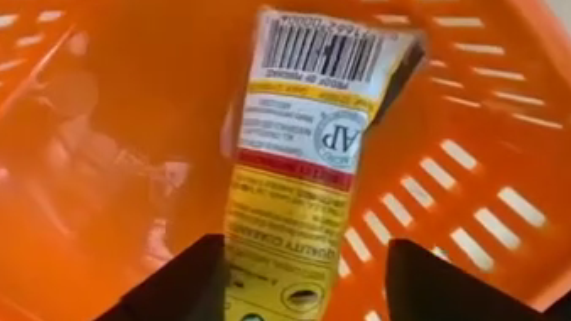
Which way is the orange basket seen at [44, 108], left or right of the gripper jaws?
left
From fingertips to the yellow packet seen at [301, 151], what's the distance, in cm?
about 2.5 centimetres
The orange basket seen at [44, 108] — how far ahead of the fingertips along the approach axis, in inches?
about 2.0 inches
